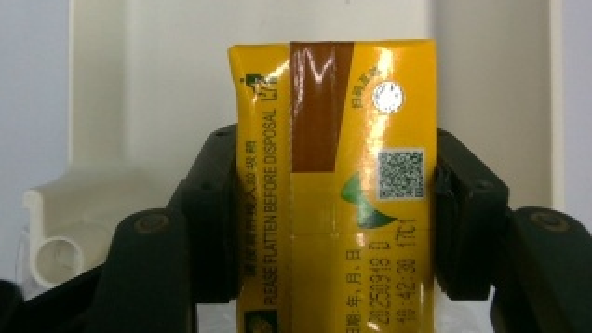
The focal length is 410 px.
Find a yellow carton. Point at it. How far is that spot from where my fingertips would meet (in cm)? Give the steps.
Where the fingertips would meet: at (336, 166), depth ≈ 11.2 cm
Yellow carton: at (336, 99), depth ≈ 7.8 cm
Ahead = object depth - fingertip depth = 7.8 - 11.2 = -3.4 cm
Right of the fingertips ≈ -0.3 cm
Down from the fingertips ≈ -1.5 cm
Total distance = √(ahead² + right² + down²) = √((-3.4)² + (-0.3)² + (-1.5)²) = 3.7 cm
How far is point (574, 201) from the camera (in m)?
0.226
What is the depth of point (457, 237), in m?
0.076
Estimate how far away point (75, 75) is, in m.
0.196
